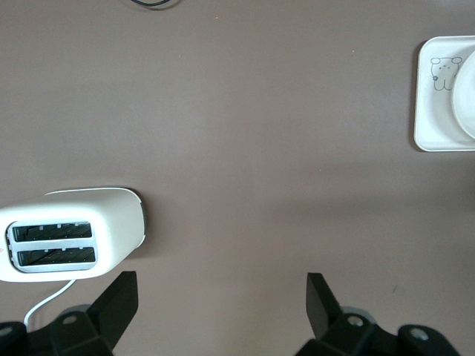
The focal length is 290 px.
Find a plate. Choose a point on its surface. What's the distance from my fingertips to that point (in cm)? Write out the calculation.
Where the fingertips would meet: pixel (221, 289), depth ≈ 16.4 cm
Plate: pixel (439, 133), depth ≈ 58.2 cm
Ahead = object depth - fingertip depth = 58.2 - 16.4 = 41.8 cm
Right of the fingertips ≈ 41.9 cm
Down from the fingertips ≈ -16.1 cm
Distance = √(ahead² + right² + down²) = √(41.8² + 41.9² + (-16.1)²) = 61.3 cm
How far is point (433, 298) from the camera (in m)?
0.632
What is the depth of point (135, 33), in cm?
56.9
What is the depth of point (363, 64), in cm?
57.1
